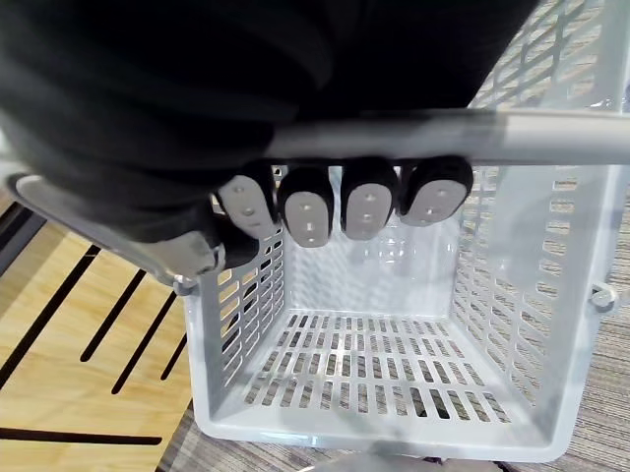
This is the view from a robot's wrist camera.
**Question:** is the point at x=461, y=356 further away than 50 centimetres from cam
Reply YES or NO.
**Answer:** NO

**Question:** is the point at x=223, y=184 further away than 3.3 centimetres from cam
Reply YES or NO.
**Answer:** YES

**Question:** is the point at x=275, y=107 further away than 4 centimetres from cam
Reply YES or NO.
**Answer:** YES

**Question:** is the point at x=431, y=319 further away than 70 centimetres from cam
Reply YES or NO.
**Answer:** NO

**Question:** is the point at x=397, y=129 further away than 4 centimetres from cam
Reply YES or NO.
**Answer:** YES

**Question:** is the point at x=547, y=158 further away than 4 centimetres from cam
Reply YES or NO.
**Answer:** YES

